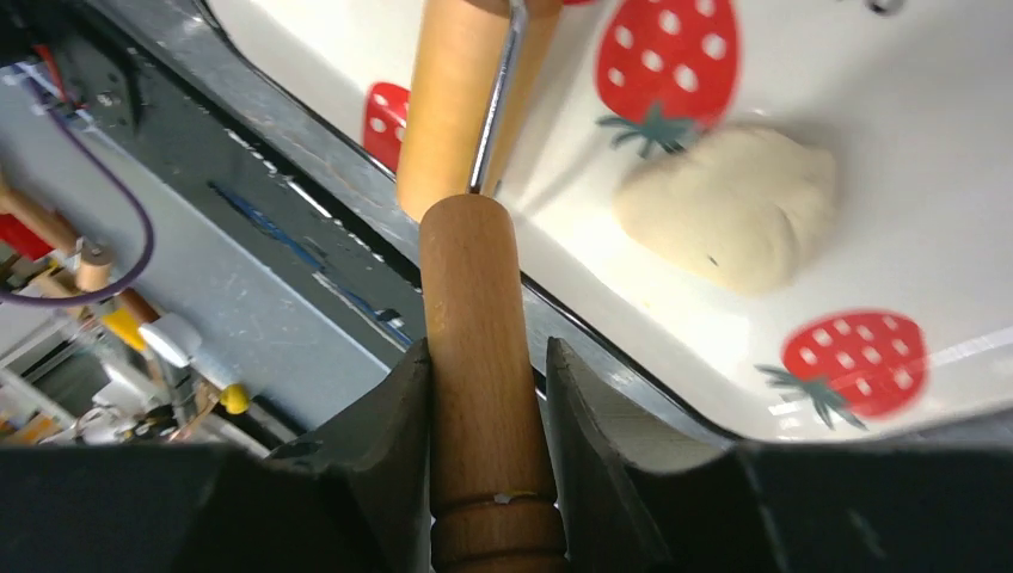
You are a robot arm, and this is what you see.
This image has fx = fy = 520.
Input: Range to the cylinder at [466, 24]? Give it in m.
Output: Depth: 0.142 m.
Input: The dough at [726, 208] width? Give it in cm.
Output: Best guess: 6.0 cm.
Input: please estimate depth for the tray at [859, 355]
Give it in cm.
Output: It's about 19.1 cm away.
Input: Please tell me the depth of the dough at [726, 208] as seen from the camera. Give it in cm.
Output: 17.6 cm from the camera.
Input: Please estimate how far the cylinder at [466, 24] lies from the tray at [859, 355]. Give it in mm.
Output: Estimated: 180 mm.
